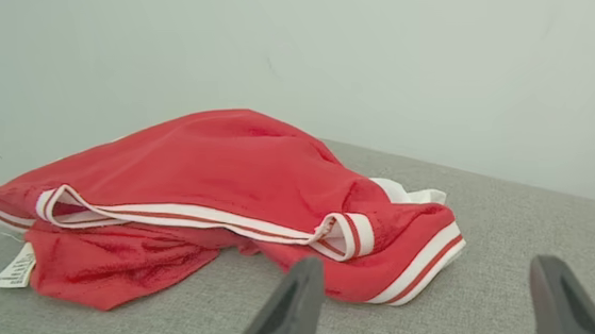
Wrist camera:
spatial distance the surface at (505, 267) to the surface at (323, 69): 42.2 cm
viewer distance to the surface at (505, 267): 31.0 cm
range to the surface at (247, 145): 34.9 cm
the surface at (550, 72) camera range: 57.1 cm
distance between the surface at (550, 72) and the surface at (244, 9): 37.6 cm
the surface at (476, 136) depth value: 62.6 cm
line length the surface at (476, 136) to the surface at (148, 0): 44.6 cm
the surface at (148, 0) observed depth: 74.3 cm
